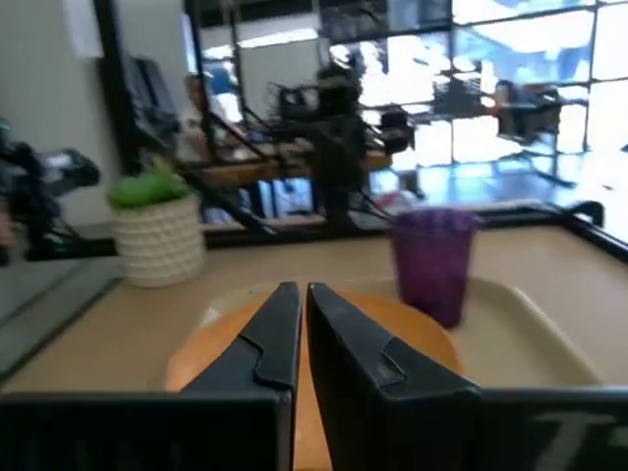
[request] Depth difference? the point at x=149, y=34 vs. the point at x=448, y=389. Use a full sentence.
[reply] The difference in camera distance, the point at x=149, y=34 minus the point at x=448, y=389, is 142.1 inches.
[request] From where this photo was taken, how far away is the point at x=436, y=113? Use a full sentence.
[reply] The z-distance from the camera to the point at x=436, y=113 is 155.6 inches.
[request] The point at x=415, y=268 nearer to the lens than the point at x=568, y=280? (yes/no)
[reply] Yes.
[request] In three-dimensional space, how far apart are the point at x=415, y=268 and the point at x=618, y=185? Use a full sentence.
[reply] The point at x=618, y=185 lies at a distance from the point at x=415, y=268 of about 159.6 inches.
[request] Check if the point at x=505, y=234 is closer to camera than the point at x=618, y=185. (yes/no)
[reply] Yes.
